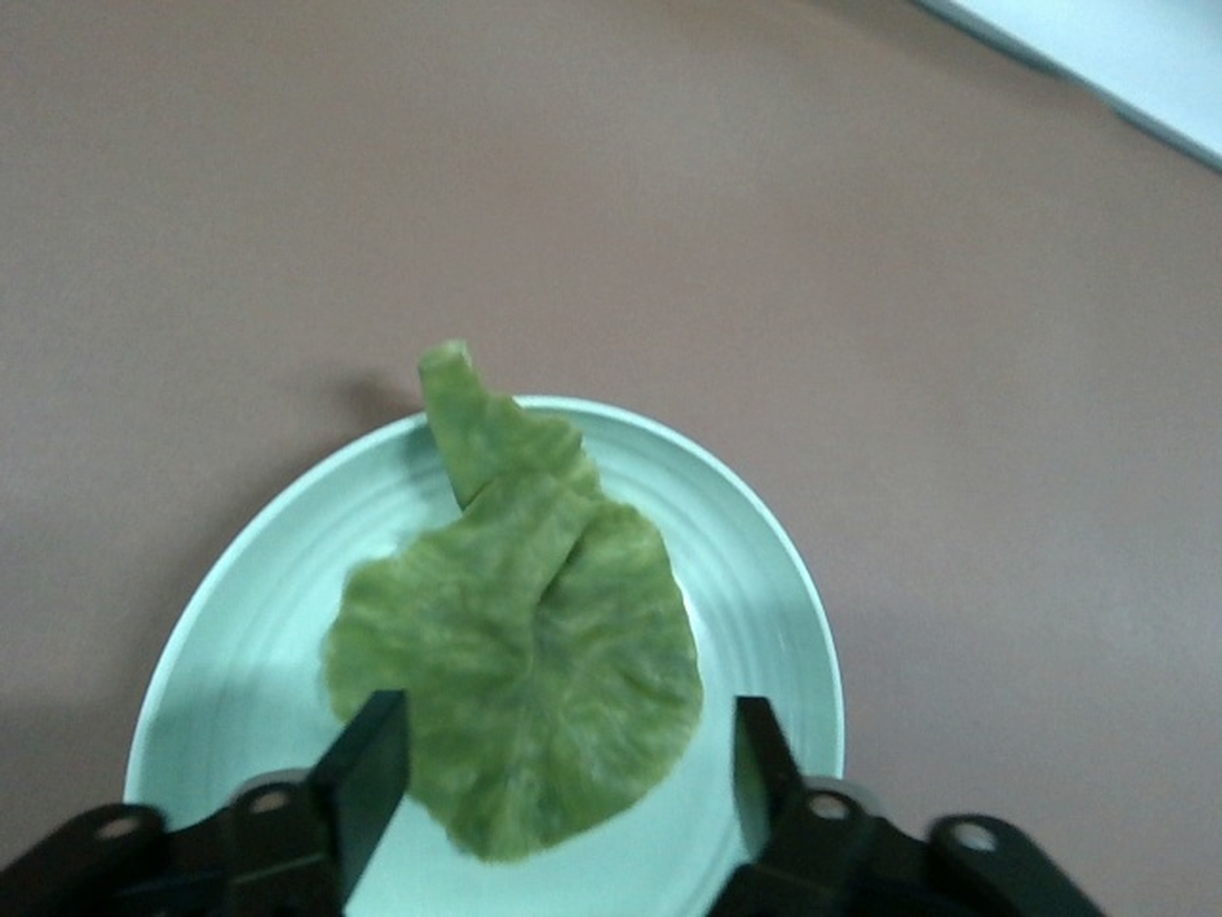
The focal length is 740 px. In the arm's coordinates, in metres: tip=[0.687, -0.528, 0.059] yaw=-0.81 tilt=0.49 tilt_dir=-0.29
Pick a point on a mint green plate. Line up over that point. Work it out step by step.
Mint green plate: pixel (235, 711)
Going straight down, the gripper lands at: (509, 712)
Error right in the picture ~ -0.069 m
Error up in the picture ~ 0.005 m
Picture right, in the arm's axes = (cos(yaw), sin(yaw)) = (cos(-0.81), sin(-0.81)) = (0.689, -0.724)
Picture up, in the arm's axes = (-sin(yaw), cos(yaw)) = (0.724, 0.689)
Move = error right * picture right + error up * picture up = -0.069 * (0.689, -0.724) + 0.005 * (0.724, 0.689) = (-0.044, 0.053) m
Goal = tip + move = (0.687, -0.528) + (-0.044, 0.053) = (0.643, -0.475) m
Length of the move = sqrt((-0.044)**2 + 0.053**2) = 0.069 m
Already lined up (within 0.02 m)? 0.069 >= 0.02, so no
